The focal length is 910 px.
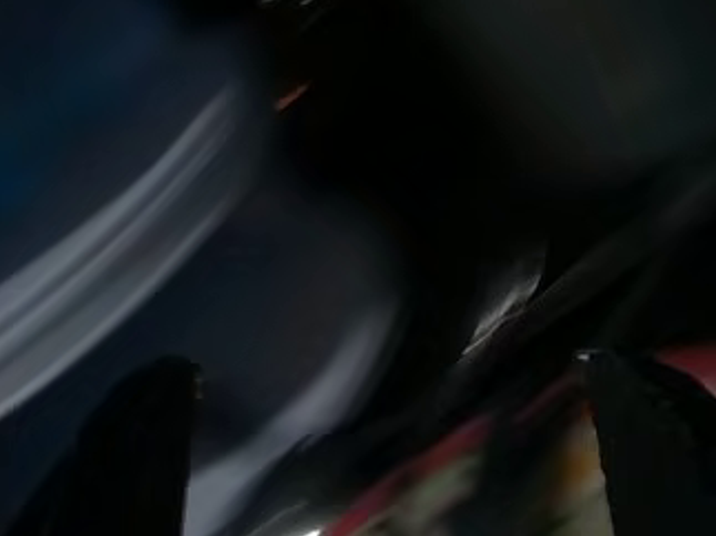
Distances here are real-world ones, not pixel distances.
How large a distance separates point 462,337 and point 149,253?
0.372 ft

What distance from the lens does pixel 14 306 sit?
0.848 feet

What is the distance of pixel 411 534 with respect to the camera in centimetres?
24.2

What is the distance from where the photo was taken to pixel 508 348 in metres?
0.293

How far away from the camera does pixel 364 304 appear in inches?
13.53

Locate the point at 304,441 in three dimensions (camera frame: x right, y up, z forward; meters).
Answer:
(-0.017, -0.058, 0.306)

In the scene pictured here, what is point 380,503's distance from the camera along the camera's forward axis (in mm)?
262

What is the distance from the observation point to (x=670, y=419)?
0.090 metres

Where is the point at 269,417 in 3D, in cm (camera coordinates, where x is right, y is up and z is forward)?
(-3.0, -5.2, 31.6)

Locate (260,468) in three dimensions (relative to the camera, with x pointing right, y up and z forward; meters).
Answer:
(-0.032, -0.067, 0.302)

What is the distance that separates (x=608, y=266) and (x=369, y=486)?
0.104m

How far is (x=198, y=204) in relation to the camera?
27.3cm

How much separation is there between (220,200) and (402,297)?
96 millimetres

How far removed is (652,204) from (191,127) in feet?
0.513

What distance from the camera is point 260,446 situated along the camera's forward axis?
30.9cm

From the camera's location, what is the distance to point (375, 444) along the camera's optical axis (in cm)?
29.1
